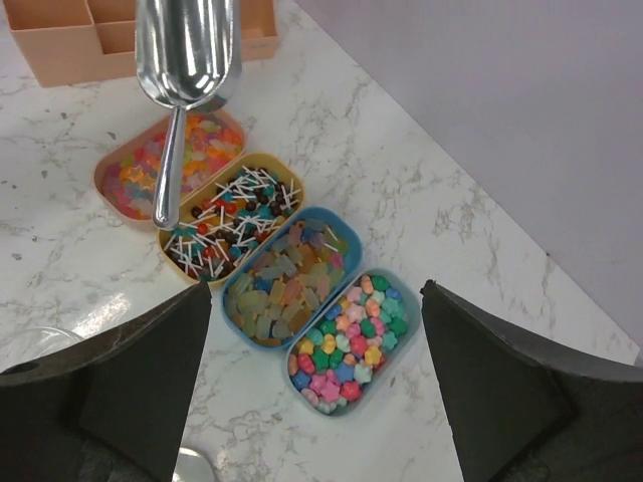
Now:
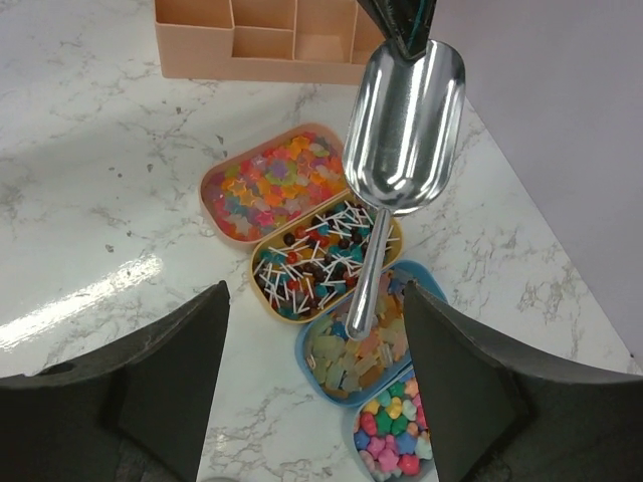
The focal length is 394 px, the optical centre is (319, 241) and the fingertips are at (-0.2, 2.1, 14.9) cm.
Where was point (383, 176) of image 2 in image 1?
[190, 81]
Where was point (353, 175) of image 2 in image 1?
[160, 87]
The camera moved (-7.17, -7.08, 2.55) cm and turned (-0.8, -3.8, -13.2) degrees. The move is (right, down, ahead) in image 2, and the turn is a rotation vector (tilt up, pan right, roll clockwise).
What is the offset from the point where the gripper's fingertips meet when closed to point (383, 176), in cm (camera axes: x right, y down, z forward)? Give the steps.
Same point in image 1: (190, 81)
Lens distortion: small
Without the rotation = (190, 81) rotated by (0.8, 3.8, 13.2) degrees = (257, 55)
Parallax in x = 257 - 383 = -126 px
Pixels from centre = 257 - 319 = -62 px
Depth = (focal length × move right - pixels from centre × move ahead) / parallax = (394 × (-7.17) - (-62) × 2.55) / (-126) = (-2824.98 - (-158.1)) / (-126) = -2666.88 / (-126) = 21.2 cm
Right of the camera = (x - centre x) × depth / focal length = (383 - 319) × 21.2 / 394 = 3.4 cm
Down from the camera = (y - centre y) × depth / focal length = (176 - 241) × 21.2 / 394 = -3.5 cm
From the fingertips = (right, down, depth) - fingertips = (3.4, -3.5, 21.2) - (-0.2, 2.1, 14.9) = (3.6, -5.6, 6.3) cm
Would the fingertips close on that exact spot? no
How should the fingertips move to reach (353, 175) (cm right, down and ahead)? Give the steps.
Same point in image 1: (160, 87)
Lens distortion: small
Without the rotation = (160, 87) rotated by (0.8, 3.8, 13.2) degrees = (228, 55)
Parallax in x = 228 - 353 = -125 px
Pixels from centre = 228 - 319 = -91 px
Depth = (focal length × move right - pixels from centre × move ahead) / parallax = (394 × (-7.17) - (-91) × 2.55) / (-125) = (-2824.98 - (-232.05)) / (-125) = -2592.93 / (-125) = 20.7 cm
Right of the camera = (x - centre x) × depth / focal length = (353 - 319) × 20.7 / 394 = 1.8 cm
Down from the camera = (y - centre y) × depth / focal length = (175 - 241) × 20.7 / 394 = -3.5 cm
From the fingertips = (right, down, depth) - fingertips = (1.8, -3.5, 20.7) - (-0.2, 2.1, 14.9) = (2.0, -5.6, 5.8) cm
Would the fingertips close on that exact spot? no
